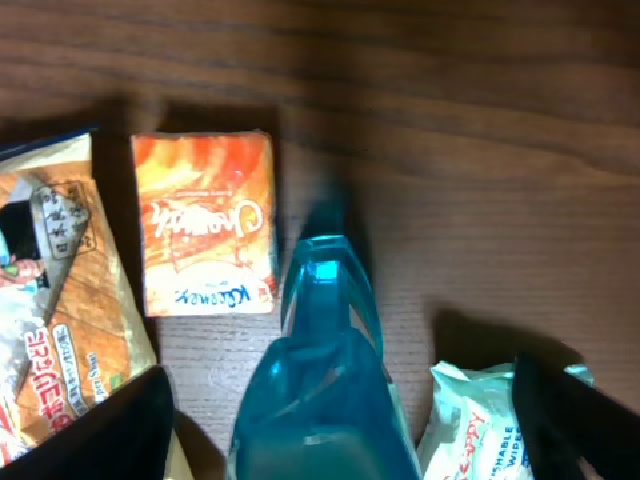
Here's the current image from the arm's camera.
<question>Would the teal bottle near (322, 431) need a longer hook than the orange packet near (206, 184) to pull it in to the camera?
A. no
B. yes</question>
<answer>A</answer>
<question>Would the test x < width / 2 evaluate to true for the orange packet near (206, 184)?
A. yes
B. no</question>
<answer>A</answer>
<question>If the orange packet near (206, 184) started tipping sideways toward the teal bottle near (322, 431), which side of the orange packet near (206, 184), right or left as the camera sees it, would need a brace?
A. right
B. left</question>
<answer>A</answer>
